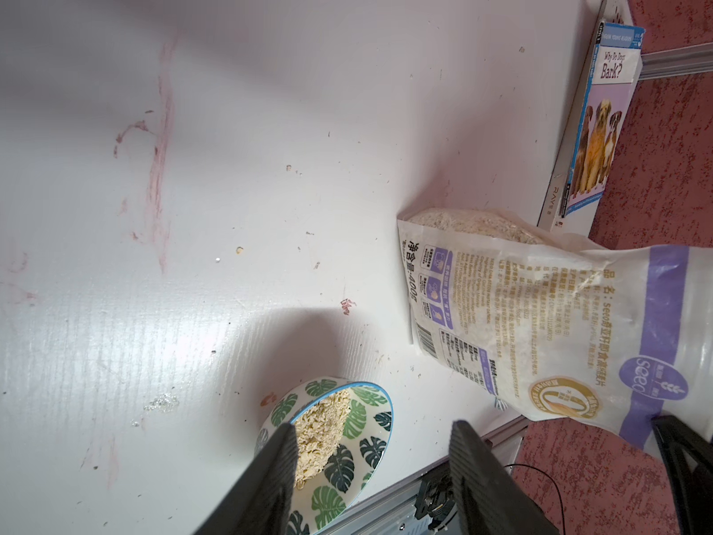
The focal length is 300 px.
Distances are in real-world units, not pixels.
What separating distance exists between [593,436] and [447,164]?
2.208ft

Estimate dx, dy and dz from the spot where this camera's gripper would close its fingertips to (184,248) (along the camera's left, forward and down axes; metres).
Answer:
(0.105, 0.084, -0.060)

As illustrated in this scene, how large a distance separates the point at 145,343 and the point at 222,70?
150 mm

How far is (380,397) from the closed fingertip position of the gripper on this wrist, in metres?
0.156

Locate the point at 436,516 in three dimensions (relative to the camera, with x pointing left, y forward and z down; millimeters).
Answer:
(-131, 477, 375)

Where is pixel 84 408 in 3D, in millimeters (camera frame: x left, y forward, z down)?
(148, 173, 72)

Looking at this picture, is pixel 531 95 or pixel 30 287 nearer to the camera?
pixel 30 287

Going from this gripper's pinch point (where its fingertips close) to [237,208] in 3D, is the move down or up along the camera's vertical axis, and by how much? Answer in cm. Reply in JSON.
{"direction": "up", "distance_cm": 8.4}

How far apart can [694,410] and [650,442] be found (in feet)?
0.117

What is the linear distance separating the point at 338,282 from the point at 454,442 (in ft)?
0.565

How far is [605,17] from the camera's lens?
376 millimetres

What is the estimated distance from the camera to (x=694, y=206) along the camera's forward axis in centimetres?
51.4

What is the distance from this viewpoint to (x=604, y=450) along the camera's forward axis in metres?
0.589

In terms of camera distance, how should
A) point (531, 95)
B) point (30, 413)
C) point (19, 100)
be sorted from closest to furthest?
point (19, 100) → point (30, 413) → point (531, 95)

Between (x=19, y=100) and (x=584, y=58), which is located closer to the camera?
(x=19, y=100)

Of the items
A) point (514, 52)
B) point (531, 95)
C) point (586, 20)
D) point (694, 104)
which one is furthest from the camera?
point (694, 104)

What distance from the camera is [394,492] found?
0.405 m

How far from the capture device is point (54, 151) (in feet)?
0.459

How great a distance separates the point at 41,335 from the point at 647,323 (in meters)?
0.312

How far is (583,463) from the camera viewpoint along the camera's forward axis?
61.7 centimetres

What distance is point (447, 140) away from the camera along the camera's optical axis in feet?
0.923

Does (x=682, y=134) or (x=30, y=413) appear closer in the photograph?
(x=30, y=413)

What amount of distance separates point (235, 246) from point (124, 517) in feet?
0.584

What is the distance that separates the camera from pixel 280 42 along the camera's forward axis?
178 mm

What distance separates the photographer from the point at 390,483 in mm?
392

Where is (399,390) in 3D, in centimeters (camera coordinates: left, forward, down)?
(-5.0, 34.7, 13.4)

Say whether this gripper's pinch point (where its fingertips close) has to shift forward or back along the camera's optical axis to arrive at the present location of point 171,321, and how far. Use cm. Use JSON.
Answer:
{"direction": "forward", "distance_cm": 9.1}
